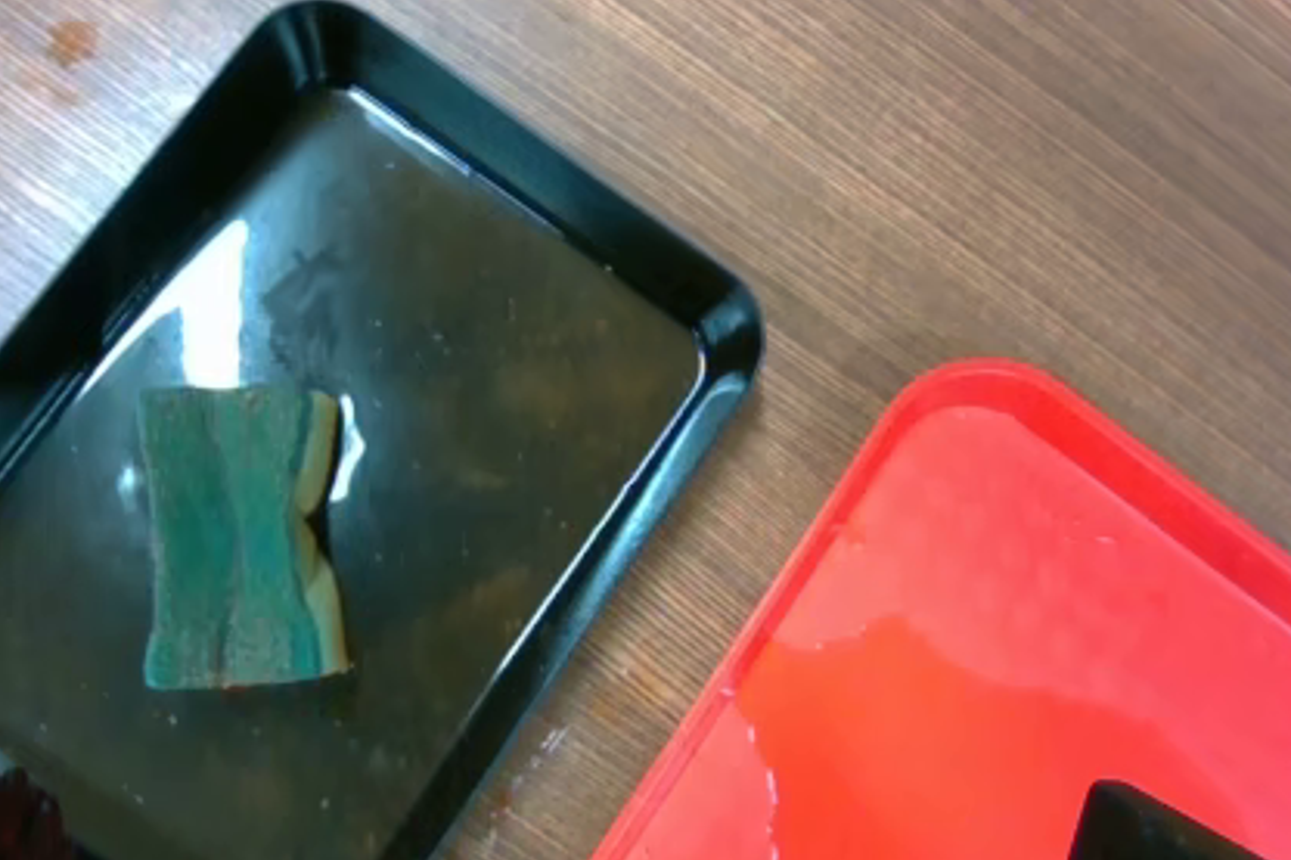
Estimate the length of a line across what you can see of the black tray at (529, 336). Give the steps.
Real span ≈ 19.4 cm
Edges: (11, 339), (536, 698)
Apparent span = √((536 − 11)² + (698 − 339)²) = 636 px
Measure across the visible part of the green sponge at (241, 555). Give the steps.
Real span ≈ 8.8 cm
Edges: (236, 390), (245, 685)
Apparent span = √((245 − 236)² + (685 − 390)²) = 295 px
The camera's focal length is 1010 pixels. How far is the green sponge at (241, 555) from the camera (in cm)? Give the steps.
Distance = focal length × real span / apparent span = 1010 × 8.8 / 295 = 30.1 cm
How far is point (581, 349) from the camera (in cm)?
34.7
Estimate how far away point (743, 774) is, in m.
0.341
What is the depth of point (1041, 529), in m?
0.362
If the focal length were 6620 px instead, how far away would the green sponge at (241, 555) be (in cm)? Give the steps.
Distance = focal length × real span / apparent span = 6620 × 8.8 / 295 = 197.5 cm
